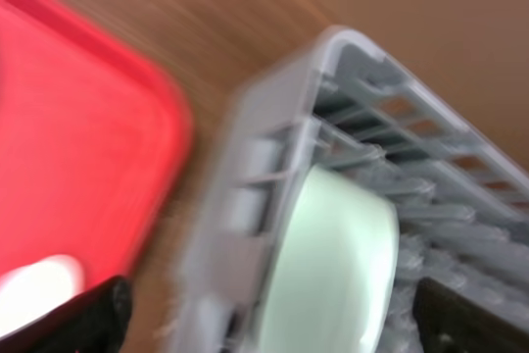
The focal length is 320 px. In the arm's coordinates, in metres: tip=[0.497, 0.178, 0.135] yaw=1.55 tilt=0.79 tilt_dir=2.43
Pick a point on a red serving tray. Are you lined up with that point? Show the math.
Red serving tray: pixel (60, 128)
Spot straight below the gripper: (162, 255)
Error right in the picture: about -0.063 m
Error up in the picture: about 0.074 m
Picture right, in the arm's axes = (cos(yaw), sin(yaw)) = (cos(1.55), sin(1.55)) = (0.021, 1.000)
Picture up, in the arm's axes = (-sin(yaw), cos(yaw)) = (-1.000, 0.021)
Move = error right * picture right + error up * picture up = -0.063 * (0.021, 1.000) + 0.074 * (-1.000, 0.021) = (-0.075, -0.061) m
New position = tip + move = (0.497, 0.178) + (-0.075, -0.061) = (0.422, 0.117) m
Distance to move = sqrt((-0.075)^2 + (-0.061)^2) = 0.097 m
Lined up (within 0.02 m)? 0.097 >= 0.02, so no
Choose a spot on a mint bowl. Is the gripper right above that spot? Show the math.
Mint bowl: pixel (339, 260)
Spot straight below the gripper: (162, 255)
Error right in the picture: about 0.047 m
Error up in the picture: about 0.005 m
Picture right, in the arm's axes = (cos(yaw), sin(yaw)) = (cos(1.55), sin(1.55)) = (0.021, 1.000)
Picture up, in the arm's axes = (-sin(yaw), cos(yaw)) = (-1.000, 0.021)
Move = error right * picture right + error up * picture up = 0.047 * (0.021, 1.000) + 0.005 * (-1.000, 0.021) = (-0.004, 0.047) m
New position = tip + move = (0.497, 0.178) + (-0.004, 0.047) = (0.493, 0.225) m
Distance to move = sqrt((-0.004)^2 + 0.047^2) = 0.047 m
Lined up (within 0.02 m)? 0.047 >= 0.02, so no
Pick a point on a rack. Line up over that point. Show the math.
Rack: pixel (247, 196)
Spot straight below the gripper: (162, 255)
Error right in the picture: about 0.027 m
Error up in the picture: about 0.036 m
Picture right, in the arm's axes = (cos(yaw), sin(yaw)) = (cos(1.55), sin(1.55)) = (0.021, 1.000)
Picture up, in the arm's axes = (-sin(yaw), cos(yaw)) = (-1.000, 0.021)
Move = error right * picture right + error up * picture up = 0.027 * (0.021, 1.000) + 0.036 * (-1.000, 0.021) = (-0.035, 0.028) m
New position = tip + move = (0.497, 0.178) + (-0.035, 0.028) = (0.462, 0.206) m
Distance to move = sqrt((-0.035)^2 + 0.028^2) = 0.045 m
Already lined up (within 0.02 m)? 0.045 >= 0.02, so no
